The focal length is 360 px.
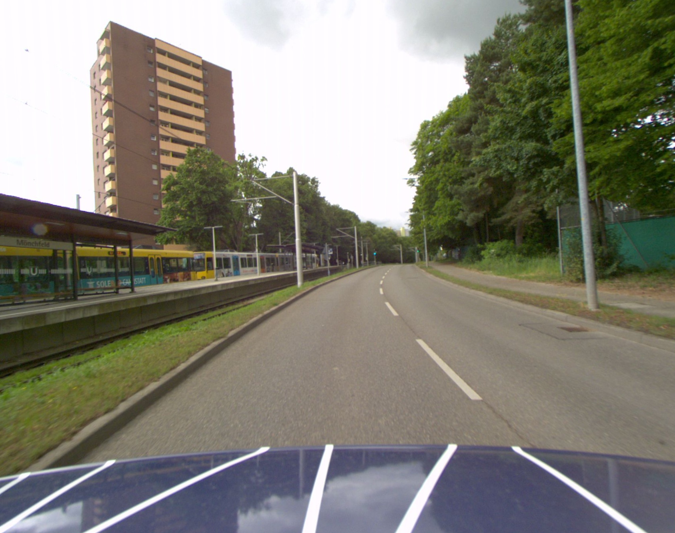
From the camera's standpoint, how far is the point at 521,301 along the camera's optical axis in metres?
11.2

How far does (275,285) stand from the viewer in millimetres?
31757

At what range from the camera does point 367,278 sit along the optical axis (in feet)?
88.5

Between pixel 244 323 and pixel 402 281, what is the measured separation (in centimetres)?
1561

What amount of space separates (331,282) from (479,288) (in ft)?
39.3

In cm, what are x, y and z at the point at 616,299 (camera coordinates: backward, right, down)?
(-1023, 768, 90)

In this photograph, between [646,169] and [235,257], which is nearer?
[646,169]

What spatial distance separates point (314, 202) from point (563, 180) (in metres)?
68.5

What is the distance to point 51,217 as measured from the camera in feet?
37.6

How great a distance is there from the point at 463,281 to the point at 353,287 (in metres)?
5.69

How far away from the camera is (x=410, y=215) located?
49237 mm

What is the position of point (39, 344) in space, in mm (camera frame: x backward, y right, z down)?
(-9719, -8116, 2105)

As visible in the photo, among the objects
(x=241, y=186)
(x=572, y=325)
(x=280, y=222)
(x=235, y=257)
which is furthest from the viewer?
(x=280, y=222)

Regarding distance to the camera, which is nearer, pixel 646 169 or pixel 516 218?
pixel 646 169

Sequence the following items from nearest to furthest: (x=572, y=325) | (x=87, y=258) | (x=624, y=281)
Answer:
(x=572, y=325) < (x=624, y=281) < (x=87, y=258)

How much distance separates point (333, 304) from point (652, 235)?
1210cm

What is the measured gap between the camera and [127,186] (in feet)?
204

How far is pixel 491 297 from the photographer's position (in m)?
12.6

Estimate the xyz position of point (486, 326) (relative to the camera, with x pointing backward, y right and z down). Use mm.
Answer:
(-8574, 3440, 1382)

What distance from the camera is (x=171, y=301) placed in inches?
587

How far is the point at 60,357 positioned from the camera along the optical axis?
8.78 metres

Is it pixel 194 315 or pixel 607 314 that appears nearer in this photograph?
pixel 607 314

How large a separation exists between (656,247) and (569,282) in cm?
339
